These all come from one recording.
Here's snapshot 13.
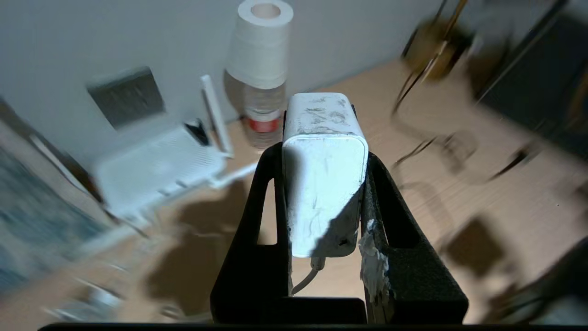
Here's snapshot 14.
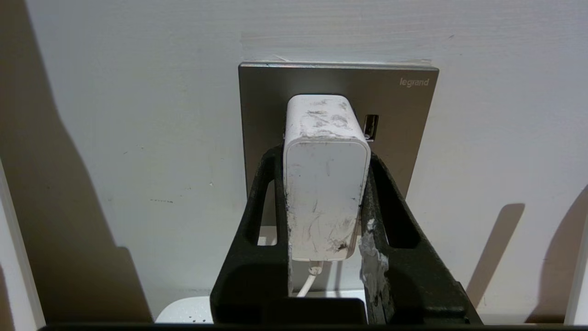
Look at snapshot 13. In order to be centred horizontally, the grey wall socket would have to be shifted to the right.
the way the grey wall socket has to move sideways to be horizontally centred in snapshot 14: left.
